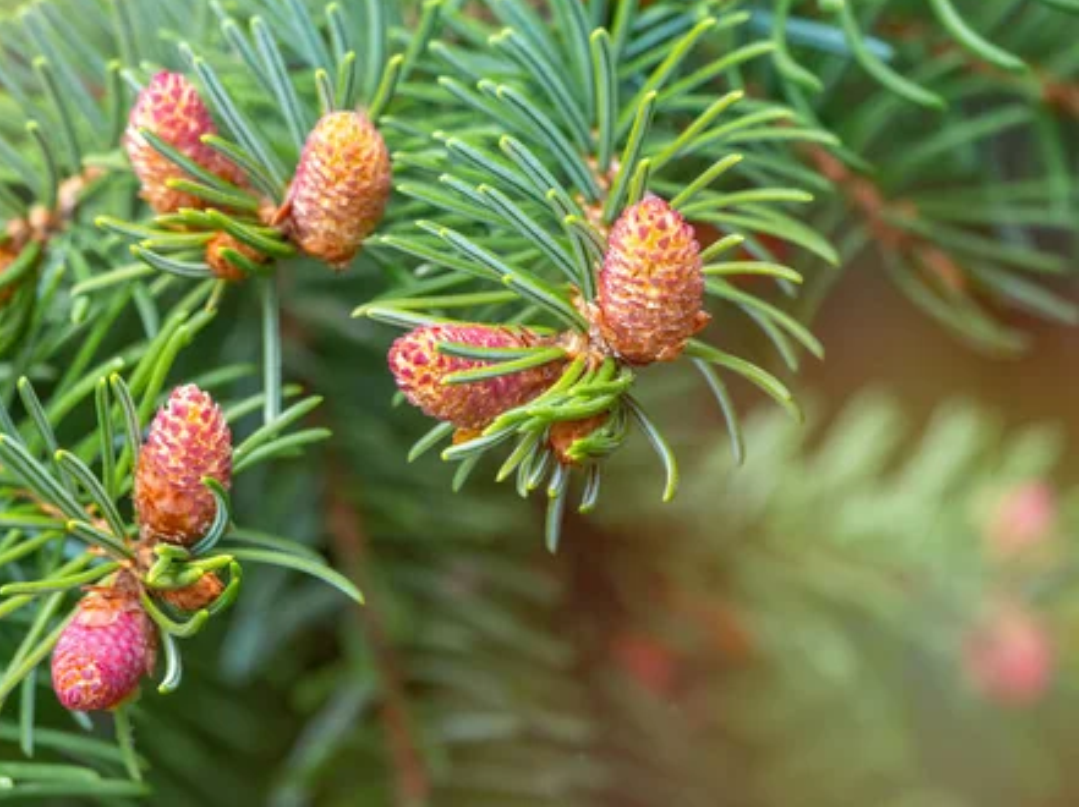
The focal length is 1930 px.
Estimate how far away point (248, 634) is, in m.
0.35
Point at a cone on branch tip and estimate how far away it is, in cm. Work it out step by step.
Pixel: (466, 397)
Opposite edges: (390, 368), (556, 377)
Span in pixels = √((556 - 390)² + (377 - 368)²) = 166 px
Physical span ≈ 1.9 cm
Depth = focal length · physical span / span in pixels = 1930 · 1.9 / 166 = 22.1 cm
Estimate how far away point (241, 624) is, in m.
0.35
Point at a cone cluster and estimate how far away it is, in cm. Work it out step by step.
Pixel: (314, 189)
Opposite edges: (126, 135), (385, 209)
Span in pixels = √((385 - 126)² + (209 - 135)²) = 269 px
Physical span ≈ 3.3 cm
Depth = focal length · physical span / span in pixels = 1930 · 3.3 / 269 = 23.7 cm
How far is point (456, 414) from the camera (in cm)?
22.4
